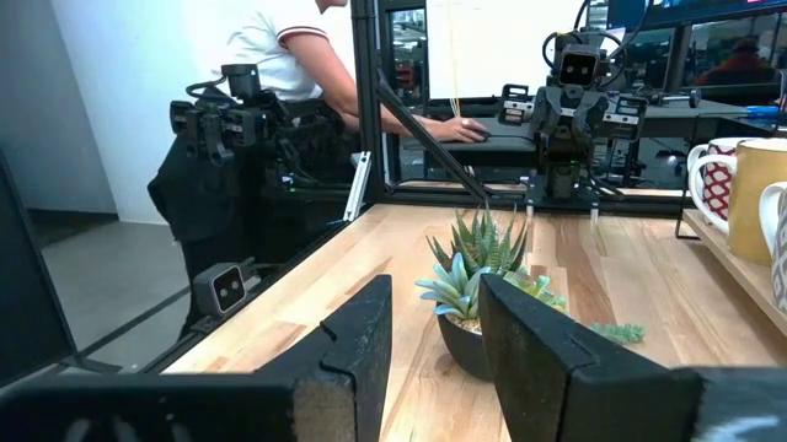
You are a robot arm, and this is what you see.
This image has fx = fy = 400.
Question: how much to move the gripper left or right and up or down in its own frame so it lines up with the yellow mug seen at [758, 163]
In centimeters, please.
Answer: Right by 33.9 centimeters, down by 2.7 centimeters

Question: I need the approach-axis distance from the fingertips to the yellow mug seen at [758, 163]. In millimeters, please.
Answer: 288 millimeters

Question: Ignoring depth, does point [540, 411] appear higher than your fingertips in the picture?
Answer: No

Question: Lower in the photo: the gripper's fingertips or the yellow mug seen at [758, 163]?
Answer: The gripper's fingertips

